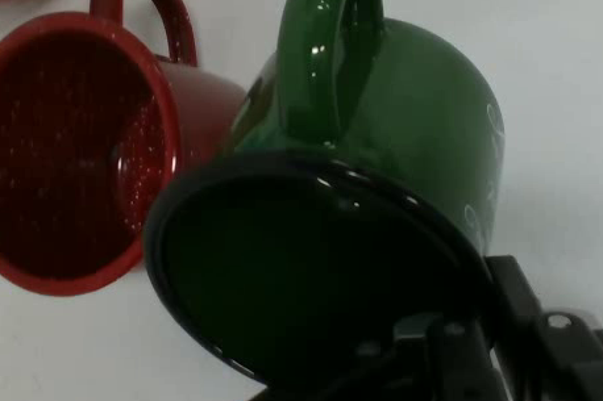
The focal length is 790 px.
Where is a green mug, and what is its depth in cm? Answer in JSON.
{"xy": [339, 222], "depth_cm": 21.7}
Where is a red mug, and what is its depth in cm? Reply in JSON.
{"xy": [78, 121], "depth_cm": 34.7}
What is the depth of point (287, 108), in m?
0.16
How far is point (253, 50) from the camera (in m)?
0.35
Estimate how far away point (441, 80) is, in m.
0.20
